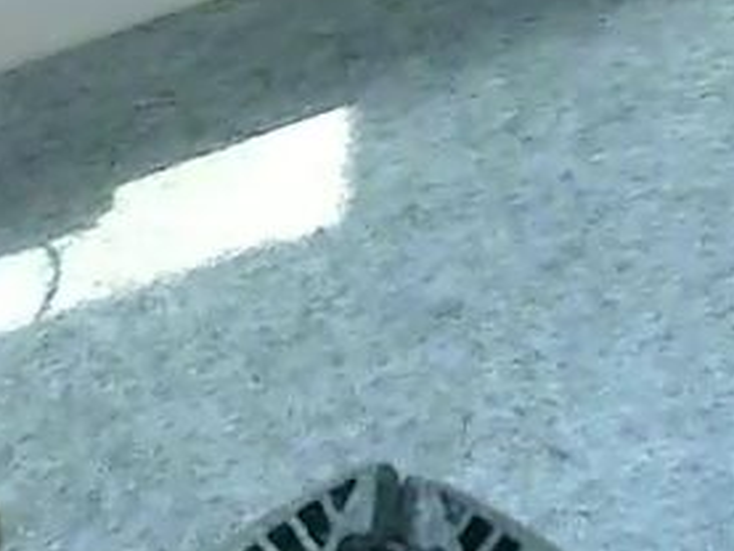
Q1. What's the distance from my viewpoint to point <276, 435>?
Options: 672 mm | 1041 mm | 434 mm | 280 mm
A1. 280 mm

Q2. Depth check: which is nearer the camera, point <290, 181> or point <41, 70>?
Options: point <41, 70> | point <290, 181>
A2. point <290, 181>

Q3. Let me know the depth of point <427, 549>.
Options: 40 mm | 83 mm | 58 mm | 118 mm
A3. 118 mm

Q4. does the camera sit more than 100 mm from point <321, 411>
Options: No | Yes
A4. Yes

Q5. What's the camera's distance to point <650, 337>?
Options: 271 mm | 516 mm
A5. 271 mm

Q6. What depth does the camera see point <563, 279> at?
Options: 292 mm | 536 mm
A6. 292 mm

Q7. Determine the distance from point <290, 181> to point <276, 435>.
Options: 100 mm | 168 mm
A7. 100 mm

